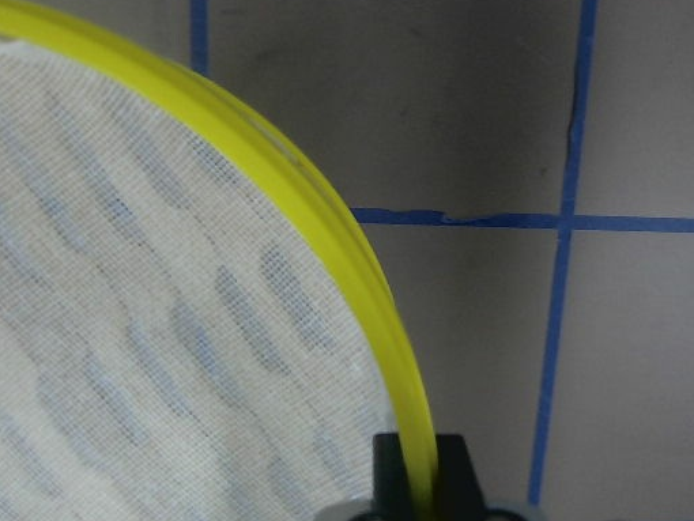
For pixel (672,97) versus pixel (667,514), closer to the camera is pixel (672,97).
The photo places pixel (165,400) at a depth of 18.1 cm.
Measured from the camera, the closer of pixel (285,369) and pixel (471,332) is pixel (285,369).
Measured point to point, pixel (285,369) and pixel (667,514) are 44.7 cm apart.
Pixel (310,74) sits 38.0 cm from the camera.
